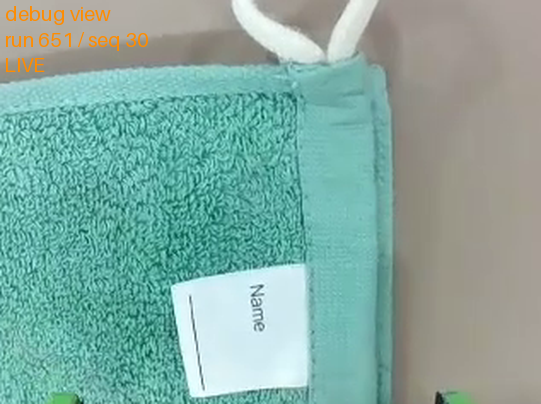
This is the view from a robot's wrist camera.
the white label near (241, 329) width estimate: 1.3 inches
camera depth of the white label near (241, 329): 5.9 inches
